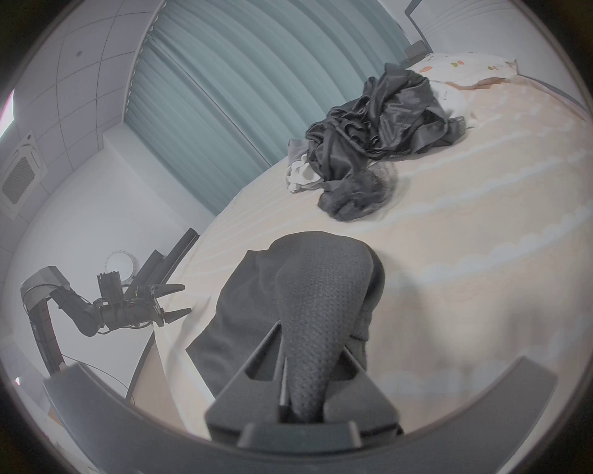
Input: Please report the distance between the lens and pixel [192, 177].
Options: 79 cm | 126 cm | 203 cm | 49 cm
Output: 203 cm
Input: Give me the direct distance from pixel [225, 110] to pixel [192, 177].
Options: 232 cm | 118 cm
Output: 118 cm
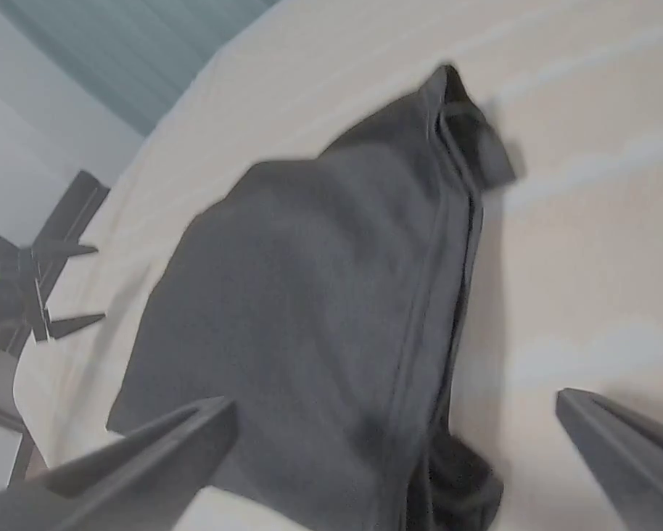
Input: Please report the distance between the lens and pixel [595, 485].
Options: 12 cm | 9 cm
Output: 9 cm
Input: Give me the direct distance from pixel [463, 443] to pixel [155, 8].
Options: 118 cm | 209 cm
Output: 209 cm
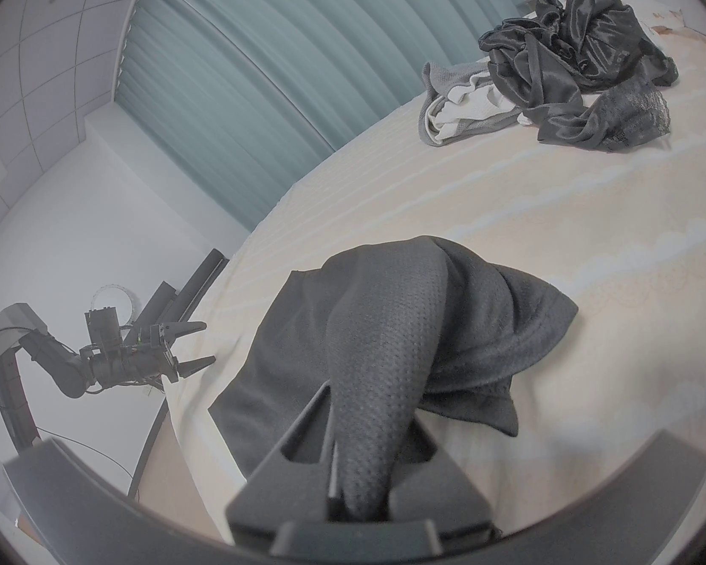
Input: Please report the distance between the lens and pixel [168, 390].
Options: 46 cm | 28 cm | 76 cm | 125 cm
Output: 46 cm
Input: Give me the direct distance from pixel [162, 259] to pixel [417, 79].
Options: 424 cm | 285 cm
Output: 285 cm
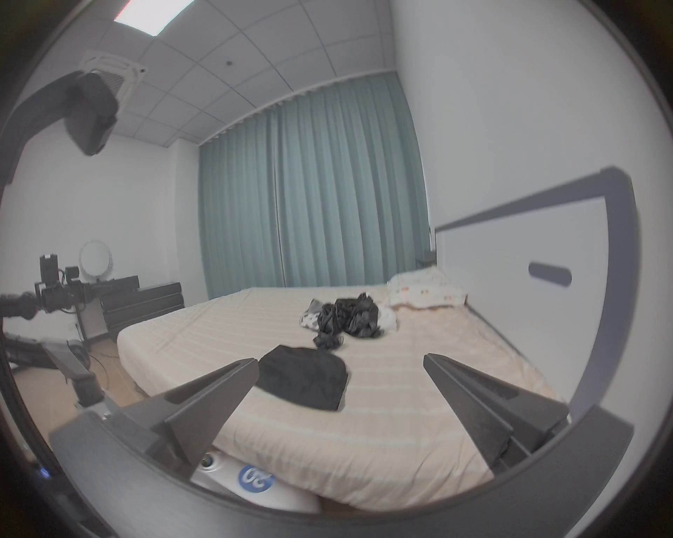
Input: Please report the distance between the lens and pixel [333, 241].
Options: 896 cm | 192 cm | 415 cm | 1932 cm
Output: 192 cm
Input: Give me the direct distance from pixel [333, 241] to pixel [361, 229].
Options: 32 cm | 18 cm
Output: 32 cm
